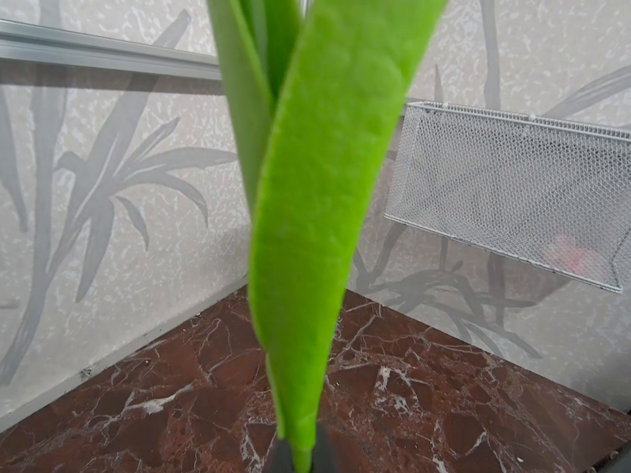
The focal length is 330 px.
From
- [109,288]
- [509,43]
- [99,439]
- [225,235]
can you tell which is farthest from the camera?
[225,235]

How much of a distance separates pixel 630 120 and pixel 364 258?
0.48 meters

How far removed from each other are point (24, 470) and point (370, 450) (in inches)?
15.26

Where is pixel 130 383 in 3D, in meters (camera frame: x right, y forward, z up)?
(-0.258, 0.445, -0.191)

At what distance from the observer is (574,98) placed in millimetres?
519

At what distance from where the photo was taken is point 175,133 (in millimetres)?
514

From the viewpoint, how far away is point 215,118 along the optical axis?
572 millimetres

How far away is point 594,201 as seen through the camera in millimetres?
509

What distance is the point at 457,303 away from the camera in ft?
2.24

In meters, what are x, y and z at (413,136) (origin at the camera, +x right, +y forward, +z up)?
(0.166, 0.581, 0.158)

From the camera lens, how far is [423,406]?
482 mm

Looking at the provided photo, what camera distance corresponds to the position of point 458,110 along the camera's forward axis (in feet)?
1.85

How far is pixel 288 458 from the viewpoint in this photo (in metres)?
0.07

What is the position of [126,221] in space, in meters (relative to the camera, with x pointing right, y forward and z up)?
(-0.278, 0.481, 0.019)

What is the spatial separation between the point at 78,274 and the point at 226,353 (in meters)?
0.23

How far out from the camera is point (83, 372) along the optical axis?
0.47 m

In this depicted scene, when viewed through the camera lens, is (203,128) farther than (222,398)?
Yes

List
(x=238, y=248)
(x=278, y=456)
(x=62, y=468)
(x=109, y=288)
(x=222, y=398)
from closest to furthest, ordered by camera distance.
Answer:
(x=278, y=456) < (x=62, y=468) < (x=222, y=398) < (x=109, y=288) < (x=238, y=248)

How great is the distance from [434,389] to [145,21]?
63.4 cm

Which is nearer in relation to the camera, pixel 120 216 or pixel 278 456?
pixel 278 456

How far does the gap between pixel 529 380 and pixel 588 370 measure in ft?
0.42

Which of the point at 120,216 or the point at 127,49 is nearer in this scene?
the point at 127,49

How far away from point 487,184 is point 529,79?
0.16 m
